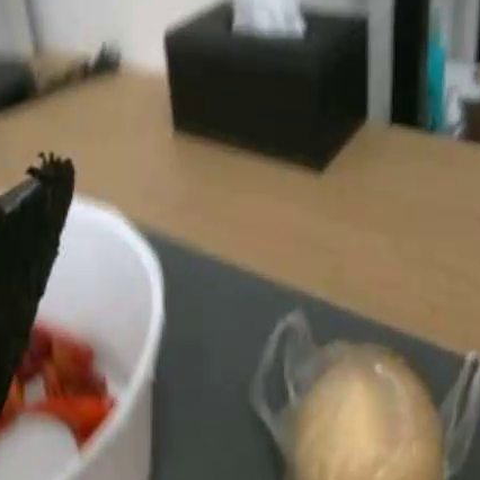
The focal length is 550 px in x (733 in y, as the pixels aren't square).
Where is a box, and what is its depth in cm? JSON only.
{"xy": [284, 99], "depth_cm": 55.6}
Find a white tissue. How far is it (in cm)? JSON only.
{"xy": [266, 11], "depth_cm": 59.5}
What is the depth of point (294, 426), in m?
0.287
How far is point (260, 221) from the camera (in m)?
0.511
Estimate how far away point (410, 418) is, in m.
0.259
